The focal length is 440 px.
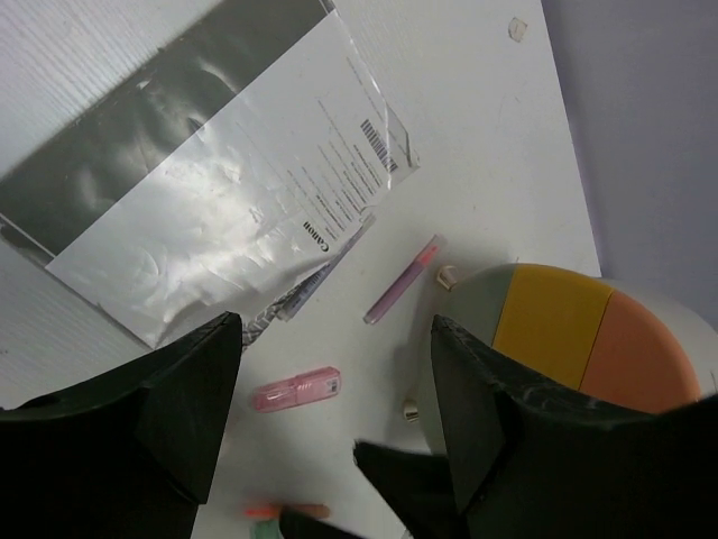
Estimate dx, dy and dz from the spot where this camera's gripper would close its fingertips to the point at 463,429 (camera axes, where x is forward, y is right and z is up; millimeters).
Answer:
(-45, 32, -20)

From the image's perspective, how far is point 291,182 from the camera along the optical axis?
329 mm

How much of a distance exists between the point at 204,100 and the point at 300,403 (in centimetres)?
26.2

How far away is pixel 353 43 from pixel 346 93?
39 millimetres

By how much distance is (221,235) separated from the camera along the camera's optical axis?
0.996ft

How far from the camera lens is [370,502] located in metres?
0.50

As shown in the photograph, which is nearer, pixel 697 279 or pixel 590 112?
pixel 590 112

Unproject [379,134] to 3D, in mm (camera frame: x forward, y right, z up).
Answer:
(379, 25, 120)

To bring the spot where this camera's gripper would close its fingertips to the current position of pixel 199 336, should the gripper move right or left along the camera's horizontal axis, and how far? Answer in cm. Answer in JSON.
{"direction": "left", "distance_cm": 3.5}

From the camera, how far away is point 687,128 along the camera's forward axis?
19.50 inches

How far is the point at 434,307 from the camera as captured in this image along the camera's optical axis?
0.49 metres

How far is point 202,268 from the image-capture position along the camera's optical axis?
0.990 feet

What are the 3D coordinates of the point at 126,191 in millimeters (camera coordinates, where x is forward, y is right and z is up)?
(265, -136, 50)

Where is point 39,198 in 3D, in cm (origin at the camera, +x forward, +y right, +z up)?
(24.0, -17.2, 4.2)

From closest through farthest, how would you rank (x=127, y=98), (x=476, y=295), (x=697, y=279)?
1. (x=127, y=98)
2. (x=476, y=295)
3. (x=697, y=279)

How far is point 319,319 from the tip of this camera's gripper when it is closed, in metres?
0.24

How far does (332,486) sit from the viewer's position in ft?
1.49

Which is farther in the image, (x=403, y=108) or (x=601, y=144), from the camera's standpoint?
(x=601, y=144)

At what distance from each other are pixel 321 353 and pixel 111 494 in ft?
1.09

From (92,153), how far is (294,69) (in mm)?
149

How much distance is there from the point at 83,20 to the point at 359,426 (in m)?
0.40

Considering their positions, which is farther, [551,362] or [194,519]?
[551,362]

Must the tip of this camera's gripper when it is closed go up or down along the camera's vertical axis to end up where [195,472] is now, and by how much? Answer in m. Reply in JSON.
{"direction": "down", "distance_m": 0.032}

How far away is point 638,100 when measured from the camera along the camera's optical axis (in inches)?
19.84

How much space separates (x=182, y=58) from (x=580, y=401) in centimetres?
28.7

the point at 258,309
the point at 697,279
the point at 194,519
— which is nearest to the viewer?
the point at 194,519

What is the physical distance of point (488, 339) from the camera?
0.41 meters
